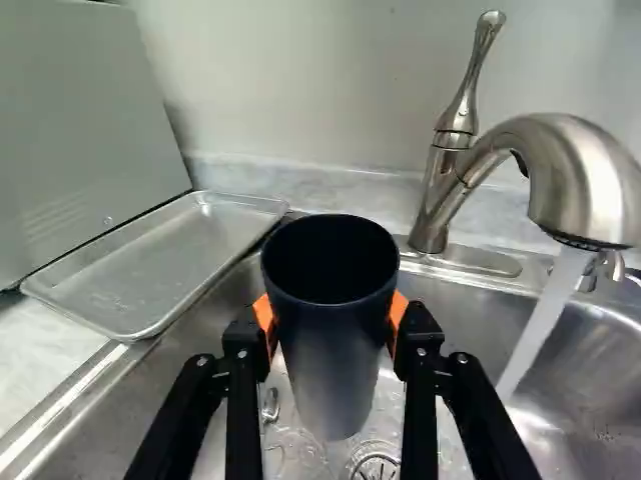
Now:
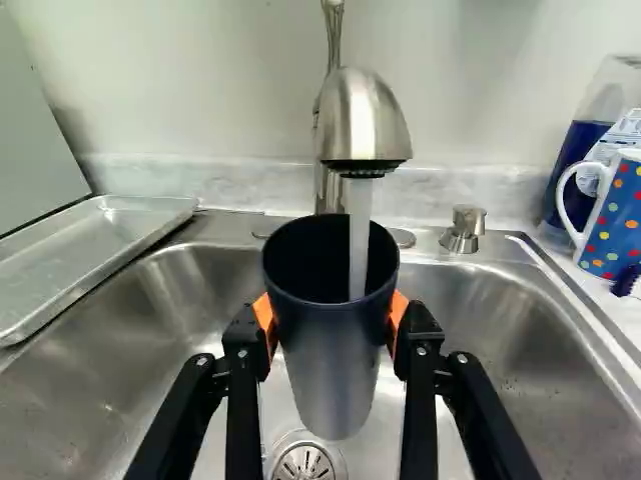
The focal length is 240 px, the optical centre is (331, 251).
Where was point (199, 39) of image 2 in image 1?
[313, 46]
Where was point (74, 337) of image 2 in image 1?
[196, 330]
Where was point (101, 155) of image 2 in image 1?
[202, 152]
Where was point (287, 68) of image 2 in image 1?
[399, 77]
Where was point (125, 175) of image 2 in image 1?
[222, 173]
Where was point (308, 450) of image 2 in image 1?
[383, 462]
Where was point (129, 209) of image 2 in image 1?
[224, 205]
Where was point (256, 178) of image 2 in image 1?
[346, 185]
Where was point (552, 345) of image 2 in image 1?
out of view
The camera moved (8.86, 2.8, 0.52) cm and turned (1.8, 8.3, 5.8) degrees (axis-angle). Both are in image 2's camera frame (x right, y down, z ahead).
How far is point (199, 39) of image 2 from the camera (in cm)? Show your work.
In image 1: (313, 46)
Lens distortion: too large to triangulate
Depth ≈ 35.2 cm
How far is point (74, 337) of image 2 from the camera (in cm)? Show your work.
In image 1: (196, 330)
Lens distortion: too large to triangulate
Depth ≈ 25.3 cm
